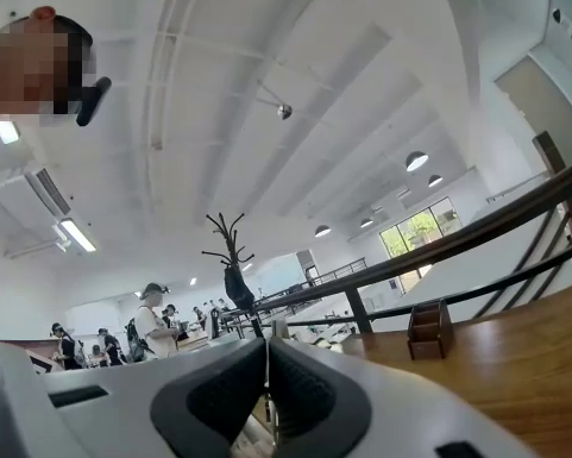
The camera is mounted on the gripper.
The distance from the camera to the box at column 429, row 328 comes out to 0.42 m.
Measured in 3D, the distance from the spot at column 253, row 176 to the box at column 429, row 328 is 4.53 m.
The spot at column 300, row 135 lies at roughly 3.75 m from the camera.
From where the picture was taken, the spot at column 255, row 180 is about 4.62 m away.
